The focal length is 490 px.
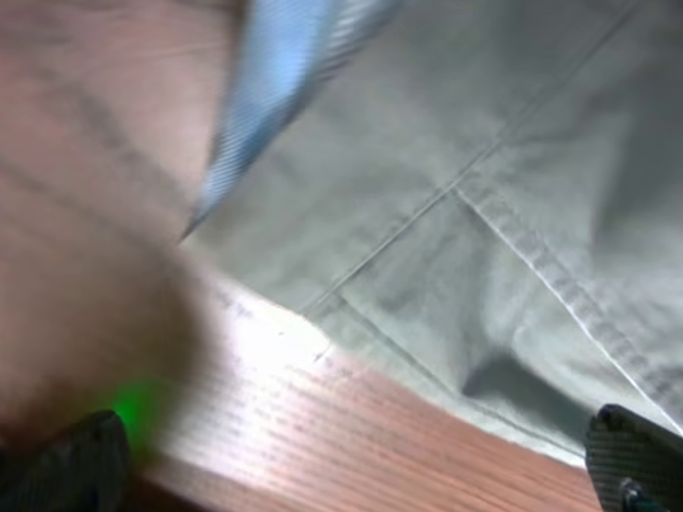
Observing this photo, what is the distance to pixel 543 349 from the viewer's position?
150 millimetres

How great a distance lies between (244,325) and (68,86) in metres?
0.08

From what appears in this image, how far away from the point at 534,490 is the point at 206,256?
0.493 ft

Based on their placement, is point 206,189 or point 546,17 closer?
point 546,17

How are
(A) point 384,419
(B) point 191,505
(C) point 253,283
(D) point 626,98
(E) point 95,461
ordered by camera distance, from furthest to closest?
(B) point 191,505
(A) point 384,419
(C) point 253,283
(D) point 626,98
(E) point 95,461

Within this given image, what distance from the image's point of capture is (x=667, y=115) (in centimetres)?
11.4

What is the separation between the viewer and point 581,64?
109 millimetres

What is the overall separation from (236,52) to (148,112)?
2.7 cm

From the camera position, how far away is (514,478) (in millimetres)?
181

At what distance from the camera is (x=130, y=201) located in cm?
13.4

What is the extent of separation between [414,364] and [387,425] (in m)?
0.03

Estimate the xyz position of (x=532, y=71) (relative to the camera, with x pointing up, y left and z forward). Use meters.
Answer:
(0.042, -0.044, 0.111)

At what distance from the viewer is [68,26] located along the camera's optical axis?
0.370 ft

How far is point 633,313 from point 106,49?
157 millimetres

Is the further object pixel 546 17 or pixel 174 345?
pixel 174 345

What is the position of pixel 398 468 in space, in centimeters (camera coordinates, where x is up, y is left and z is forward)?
(-8.0, -2.1, 18.2)

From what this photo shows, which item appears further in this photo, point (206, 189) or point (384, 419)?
point (384, 419)

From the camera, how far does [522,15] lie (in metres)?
0.10

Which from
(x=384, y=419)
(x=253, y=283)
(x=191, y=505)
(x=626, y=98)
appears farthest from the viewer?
(x=191, y=505)

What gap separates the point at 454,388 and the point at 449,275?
0.145ft

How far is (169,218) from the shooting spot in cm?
13.5

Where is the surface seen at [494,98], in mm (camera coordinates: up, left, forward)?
(37, -36, 114)

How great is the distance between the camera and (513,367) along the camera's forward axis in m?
0.15
